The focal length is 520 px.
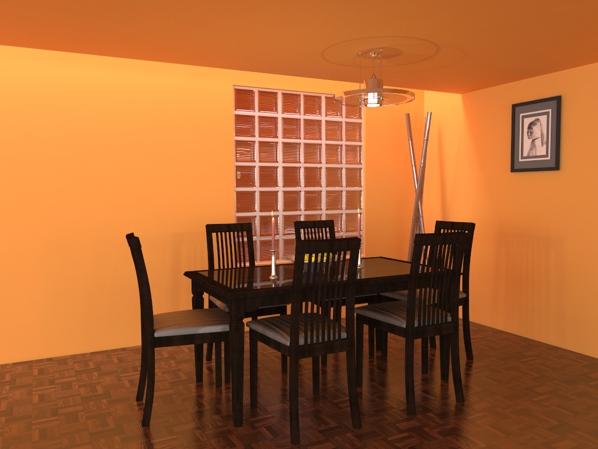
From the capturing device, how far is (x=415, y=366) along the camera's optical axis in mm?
2908

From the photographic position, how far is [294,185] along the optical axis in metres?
3.81

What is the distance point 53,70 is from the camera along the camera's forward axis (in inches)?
120

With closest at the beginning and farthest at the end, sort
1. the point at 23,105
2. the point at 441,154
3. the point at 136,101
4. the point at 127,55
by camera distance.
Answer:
the point at 127,55
the point at 23,105
the point at 136,101
the point at 441,154

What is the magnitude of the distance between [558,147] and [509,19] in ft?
4.15

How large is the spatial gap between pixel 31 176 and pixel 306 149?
1.83 metres

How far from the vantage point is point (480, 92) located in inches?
148

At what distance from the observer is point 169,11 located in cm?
209

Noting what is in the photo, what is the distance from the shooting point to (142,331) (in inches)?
94.0

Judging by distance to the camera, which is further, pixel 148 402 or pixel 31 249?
pixel 31 249

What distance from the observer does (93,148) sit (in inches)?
124

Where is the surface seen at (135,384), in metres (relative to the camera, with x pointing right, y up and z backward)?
(-0.84, -0.82, -2.67)

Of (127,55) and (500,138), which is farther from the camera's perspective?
(500,138)

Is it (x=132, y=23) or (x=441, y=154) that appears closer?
(x=132, y=23)

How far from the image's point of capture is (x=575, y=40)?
2537 mm

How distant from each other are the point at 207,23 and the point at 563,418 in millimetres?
2300

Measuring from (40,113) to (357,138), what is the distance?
7.28 feet

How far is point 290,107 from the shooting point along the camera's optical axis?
377 centimetres

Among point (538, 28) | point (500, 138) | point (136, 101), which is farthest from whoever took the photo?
point (500, 138)

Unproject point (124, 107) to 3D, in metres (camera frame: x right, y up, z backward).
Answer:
(-1.09, 0.73, -3.23)

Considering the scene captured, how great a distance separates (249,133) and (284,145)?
279 millimetres

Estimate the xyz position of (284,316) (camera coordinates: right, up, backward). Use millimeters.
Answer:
(-68, -420, -2366)

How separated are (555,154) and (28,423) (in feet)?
10.5
